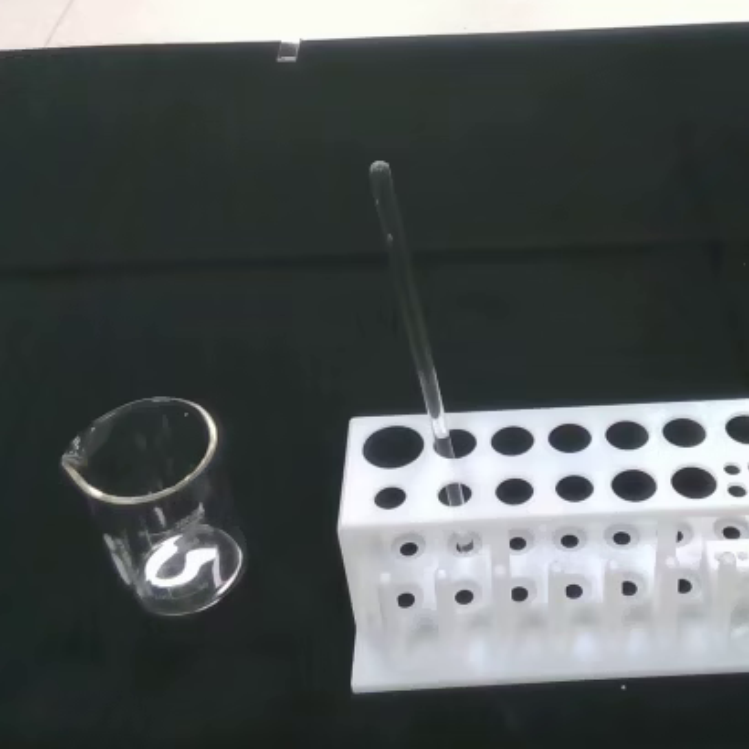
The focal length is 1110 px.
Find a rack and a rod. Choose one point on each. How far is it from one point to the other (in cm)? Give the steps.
Rack: pixel (581, 548), depth: about 54.0 cm
Rod: pixel (411, 311), depth: about 49.5 cm
Gap across the image: about 13.9 cm
Depth gap = 54.0 - 49.5 = 4.5 cm
Total distance = sqrt(gap across the image^2 + depth gap^2) = sqrt(13.9^2 + 4.5^2) = 14.6 cm
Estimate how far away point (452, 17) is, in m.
2.417
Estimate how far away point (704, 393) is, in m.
0.691
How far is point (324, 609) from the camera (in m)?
0.581
